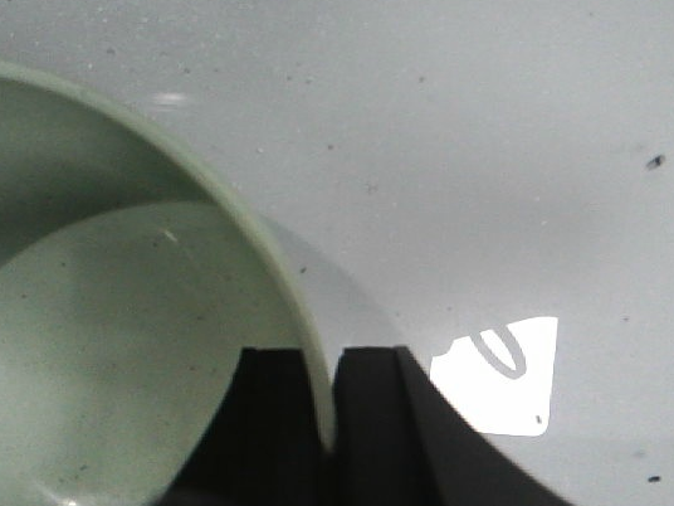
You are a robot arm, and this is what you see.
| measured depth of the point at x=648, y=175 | 15.7 centimetres |
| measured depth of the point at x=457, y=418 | 9.0 centimetres |
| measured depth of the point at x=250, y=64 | 15.6 centimetres |
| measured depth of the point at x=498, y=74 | 15.5 centimetres |
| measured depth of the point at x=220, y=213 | 16.0 centimetres |
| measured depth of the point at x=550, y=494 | 7.5 centimetres |
